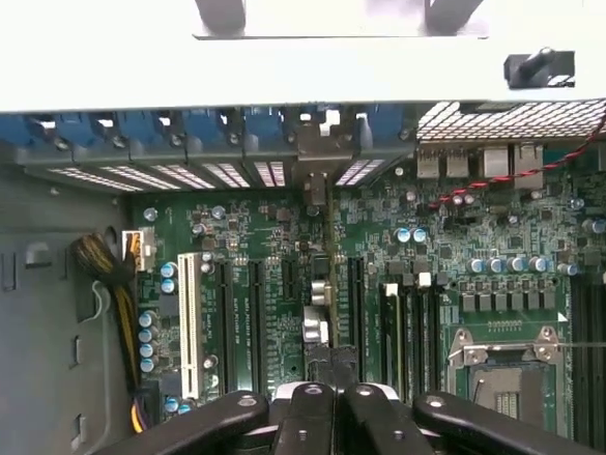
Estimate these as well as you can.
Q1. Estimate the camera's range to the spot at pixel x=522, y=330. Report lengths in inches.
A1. 10.1 inches

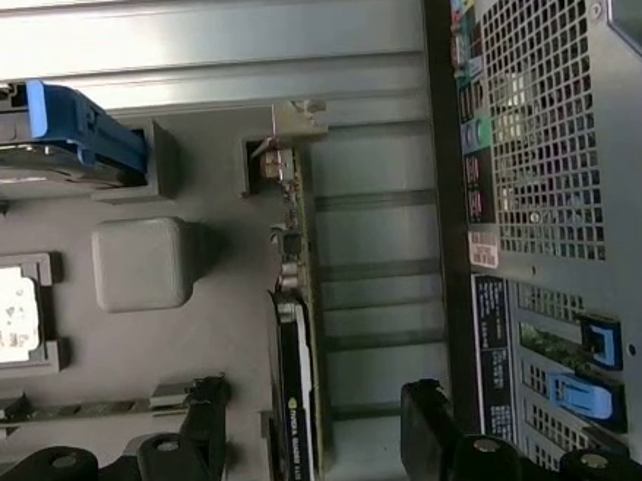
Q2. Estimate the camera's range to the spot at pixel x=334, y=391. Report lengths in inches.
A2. 13.0 inches

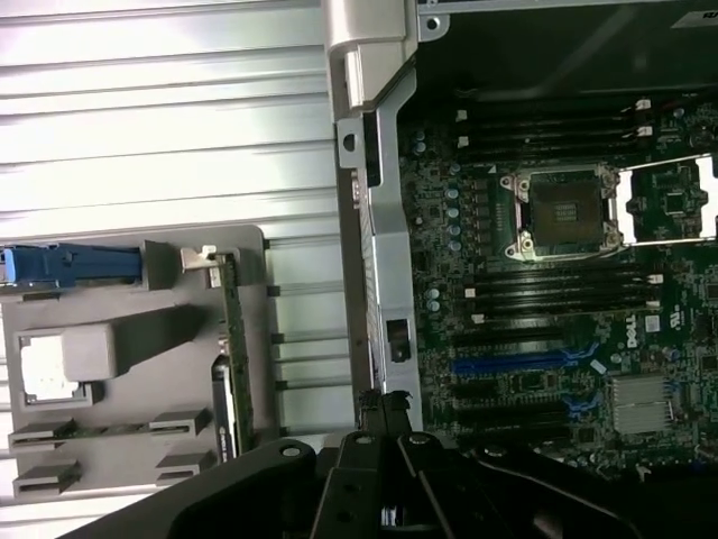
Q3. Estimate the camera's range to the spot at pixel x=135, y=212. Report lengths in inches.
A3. 14.5 inches

